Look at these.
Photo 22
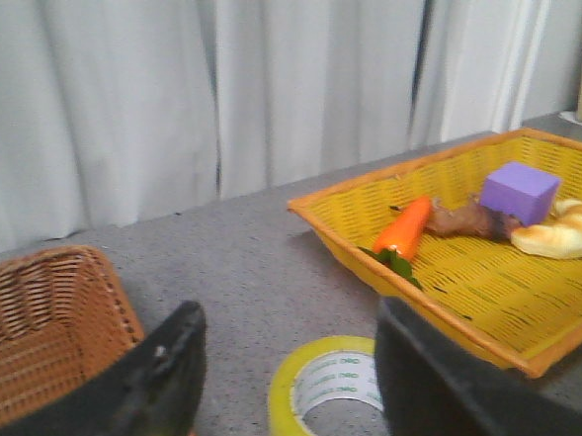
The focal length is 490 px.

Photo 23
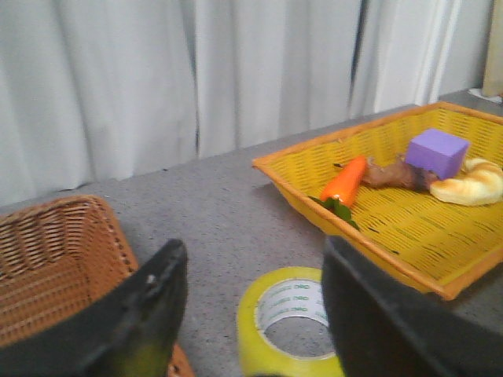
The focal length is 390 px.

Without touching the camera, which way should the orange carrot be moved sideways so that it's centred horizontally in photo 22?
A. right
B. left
B
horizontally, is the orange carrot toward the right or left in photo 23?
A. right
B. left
A
